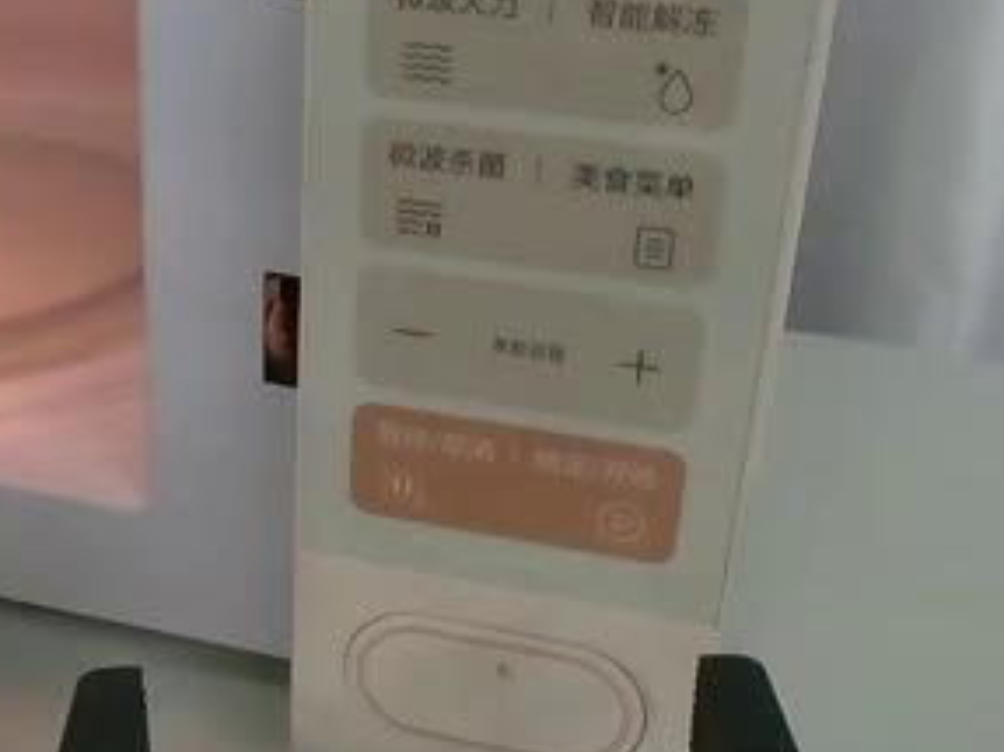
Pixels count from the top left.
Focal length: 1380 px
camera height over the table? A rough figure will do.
222 mm

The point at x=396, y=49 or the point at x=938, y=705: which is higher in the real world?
the point at x=396, y=49

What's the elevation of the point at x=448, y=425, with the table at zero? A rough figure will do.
99 mm

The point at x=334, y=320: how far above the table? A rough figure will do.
116 mm

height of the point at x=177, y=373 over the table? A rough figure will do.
95 mm

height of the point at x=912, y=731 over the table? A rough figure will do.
0 mm

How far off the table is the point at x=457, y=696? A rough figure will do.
41 mm

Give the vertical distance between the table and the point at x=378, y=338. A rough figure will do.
114 mm

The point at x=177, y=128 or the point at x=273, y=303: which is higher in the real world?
the point at x=177, y=128

